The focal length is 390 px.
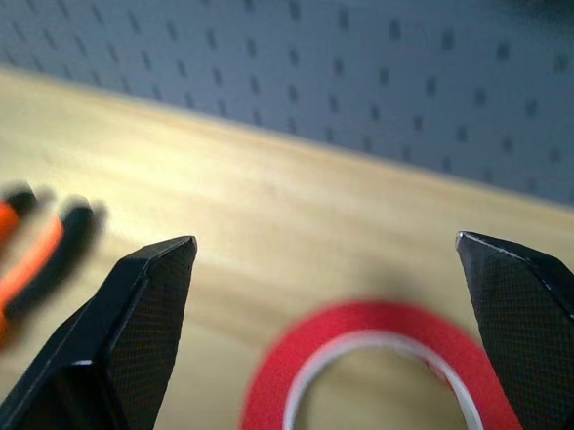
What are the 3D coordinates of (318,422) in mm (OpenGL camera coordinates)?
(13, -88, -161)

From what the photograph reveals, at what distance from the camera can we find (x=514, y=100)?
19.1cm

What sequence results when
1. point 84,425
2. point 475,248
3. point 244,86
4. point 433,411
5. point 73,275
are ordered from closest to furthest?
point 84,425 → point 475,248 → point 433,411 → point 73,275 → point 244,86

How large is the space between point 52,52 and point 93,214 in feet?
0.423

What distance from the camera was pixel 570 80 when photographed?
0.175m

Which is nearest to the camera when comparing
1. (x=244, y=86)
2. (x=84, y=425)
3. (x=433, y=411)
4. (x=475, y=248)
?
(x=84, y=425)

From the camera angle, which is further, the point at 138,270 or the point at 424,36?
the point at 424,36

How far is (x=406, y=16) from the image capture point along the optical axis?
0.571 ft

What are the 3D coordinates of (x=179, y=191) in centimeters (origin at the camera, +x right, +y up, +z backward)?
(-6.6, 1.5, -23.8)

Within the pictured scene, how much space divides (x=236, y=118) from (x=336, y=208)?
93mm

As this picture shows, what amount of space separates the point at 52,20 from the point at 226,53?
0.119 m

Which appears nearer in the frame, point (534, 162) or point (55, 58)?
point (534, 162)

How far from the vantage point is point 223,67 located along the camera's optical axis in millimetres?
231

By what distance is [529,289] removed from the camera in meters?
0.072

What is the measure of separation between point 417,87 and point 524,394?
0.166 meters

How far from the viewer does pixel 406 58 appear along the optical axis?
7.52 inches

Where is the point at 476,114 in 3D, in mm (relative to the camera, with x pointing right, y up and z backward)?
(101, 54, -204)

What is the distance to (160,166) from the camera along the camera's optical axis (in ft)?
0.817

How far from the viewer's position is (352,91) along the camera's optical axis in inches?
8.50

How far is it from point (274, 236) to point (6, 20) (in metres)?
0.229

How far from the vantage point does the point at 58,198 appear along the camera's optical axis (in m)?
0.234

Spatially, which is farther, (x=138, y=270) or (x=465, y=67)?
(x=465, y=67)
